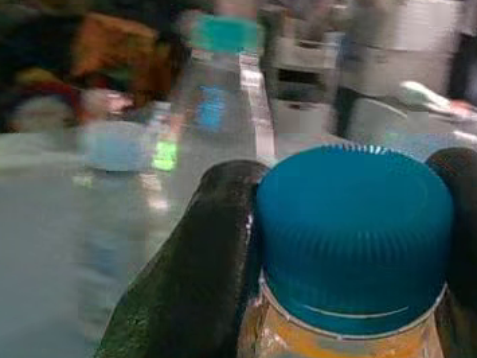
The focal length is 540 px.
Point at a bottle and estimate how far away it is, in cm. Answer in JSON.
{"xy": [113, 194], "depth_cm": 30.9}
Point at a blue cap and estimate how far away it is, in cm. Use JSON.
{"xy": [355, 218], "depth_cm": 7.6}
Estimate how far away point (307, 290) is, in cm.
7.7
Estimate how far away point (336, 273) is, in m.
0.07
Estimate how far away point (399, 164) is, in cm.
8.6
